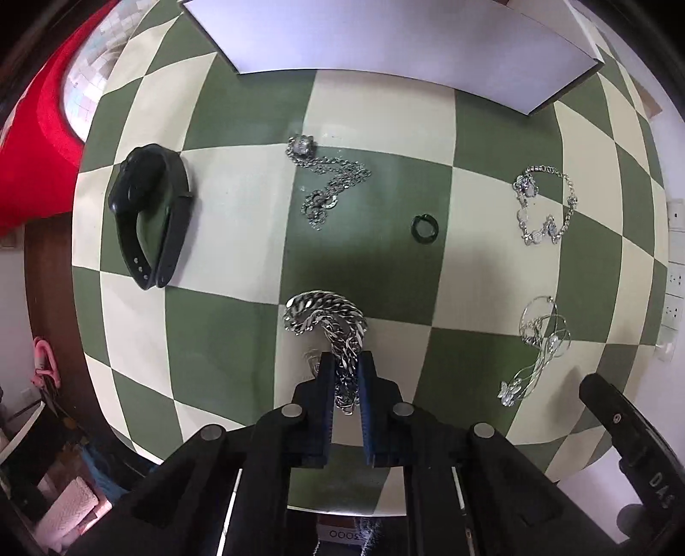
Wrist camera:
Give the depth of the black strap watch at (150, 213) relative to the camera. Measure in centimetres. Return JSON.
Answer: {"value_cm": 11.7}
How far does the green-and-cream chequered tabletop at (240, 337) lie from the point of view of this shot? Measure in centimetres. Return JSON.
Answer: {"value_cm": 12.5}
the depth at the spot at (155, 371)? Measure in centimetres. Return JSON.
Answer: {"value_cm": 13.4}
What is the true 3D distance from the black strap watch at (150, 213) to the green-and-cream chequered tabletop at (240, 337)? Measure in centimetres. Return JSON.
Answer: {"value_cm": 9.1}
Work out how far the round pendant at (331, 202) is from the camera's viewpoint. Measure in centimetres. Return JSON.
Answer: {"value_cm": 11.2}
Estimate the camera's range to the spot at (464, 108). Measure in centimetres. Return JSON.
Answer: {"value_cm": 9.9}
Which has the lower depth value, the spot at (495, 149) or the spot at (127, 312)? Return JSON.
Answer: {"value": "spot at (495, 149)"}
Could you work out the distance between the round pendant at (331, 202) and the spot at (184, 245)? Measure in centimetres. Return JSON.
Answer: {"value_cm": 8.0}
